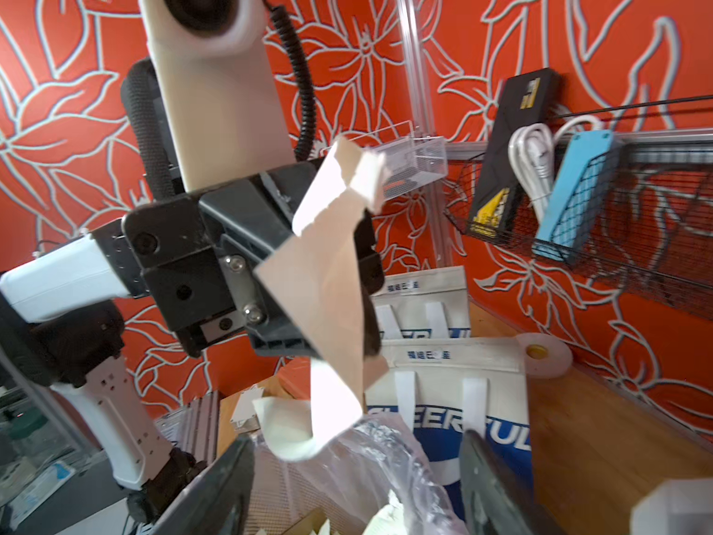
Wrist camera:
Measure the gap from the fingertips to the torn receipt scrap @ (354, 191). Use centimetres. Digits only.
7.2
